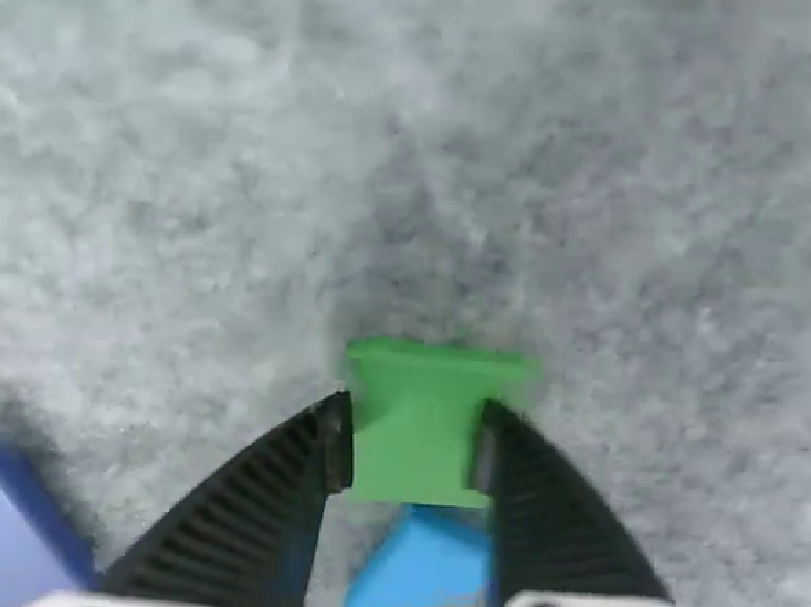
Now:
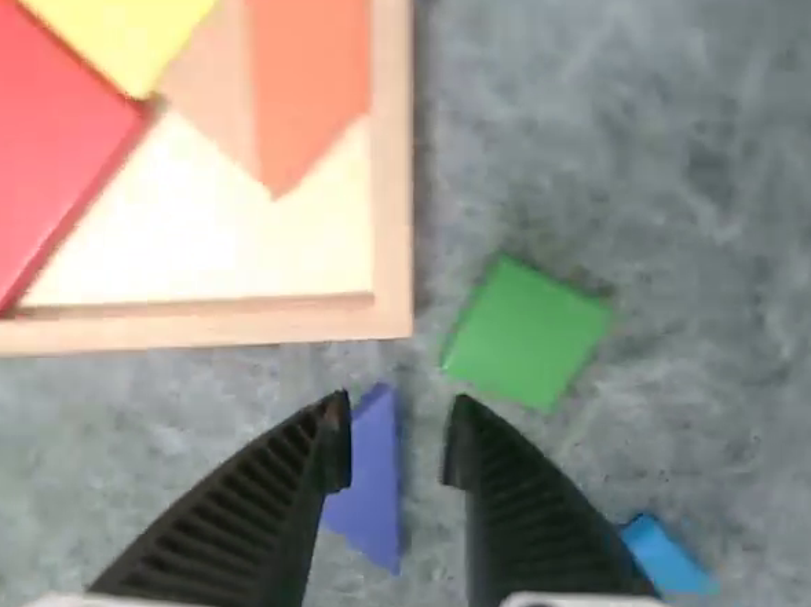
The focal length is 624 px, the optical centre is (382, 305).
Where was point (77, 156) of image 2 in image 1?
out of view
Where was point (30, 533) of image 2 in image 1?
out of view
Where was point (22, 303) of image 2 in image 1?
out of view
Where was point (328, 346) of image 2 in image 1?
out of view
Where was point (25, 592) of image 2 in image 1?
out of view
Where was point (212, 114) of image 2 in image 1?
out of view
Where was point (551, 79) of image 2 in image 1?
out of view
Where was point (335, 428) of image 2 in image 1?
on the gripper
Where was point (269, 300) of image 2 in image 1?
out of view
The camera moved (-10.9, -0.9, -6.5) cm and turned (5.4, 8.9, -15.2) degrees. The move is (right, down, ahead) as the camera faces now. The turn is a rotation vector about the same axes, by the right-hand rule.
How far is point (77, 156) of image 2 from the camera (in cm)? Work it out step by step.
In image 1: out of view, so can't triangulate
Depth by eye ≈ 15.2 cm
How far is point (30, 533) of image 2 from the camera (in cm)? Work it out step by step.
In image 1: out of view, so can't triangulate
Depth by eye ≈ 20.0 cm
